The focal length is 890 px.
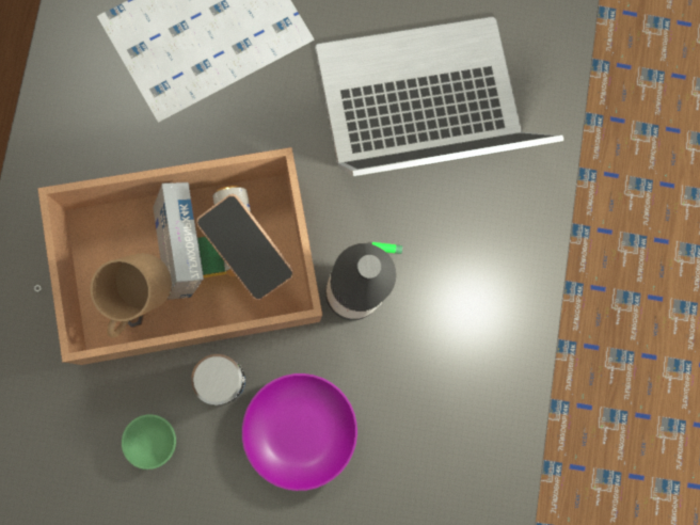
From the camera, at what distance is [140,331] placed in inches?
55.84

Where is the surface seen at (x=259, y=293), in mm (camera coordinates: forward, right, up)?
(1352, -137, -48)

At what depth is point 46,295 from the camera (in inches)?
55.91

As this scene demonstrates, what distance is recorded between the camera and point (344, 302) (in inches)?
49.14

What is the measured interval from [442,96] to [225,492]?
2.412 ft

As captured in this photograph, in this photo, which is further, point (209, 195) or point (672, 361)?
point (672, 361)

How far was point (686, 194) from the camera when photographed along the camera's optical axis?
2332mm

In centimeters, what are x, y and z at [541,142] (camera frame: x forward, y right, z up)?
(130.9, 28.2, 17.7)

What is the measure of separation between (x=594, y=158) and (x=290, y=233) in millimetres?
1164

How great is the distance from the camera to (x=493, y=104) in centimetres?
150.4

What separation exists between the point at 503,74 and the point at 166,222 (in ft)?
2.031

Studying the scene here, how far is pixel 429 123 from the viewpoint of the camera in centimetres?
149.1

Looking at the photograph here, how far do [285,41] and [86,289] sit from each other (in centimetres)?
52.7

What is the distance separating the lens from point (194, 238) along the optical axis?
4.403ft

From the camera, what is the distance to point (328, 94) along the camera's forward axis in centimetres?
148.8

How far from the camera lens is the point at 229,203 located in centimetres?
132.3

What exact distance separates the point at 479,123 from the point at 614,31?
3.566 feet

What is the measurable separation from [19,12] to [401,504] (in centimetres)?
146.9

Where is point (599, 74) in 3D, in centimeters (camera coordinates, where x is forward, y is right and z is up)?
(236.6, 66.3, 50.1)
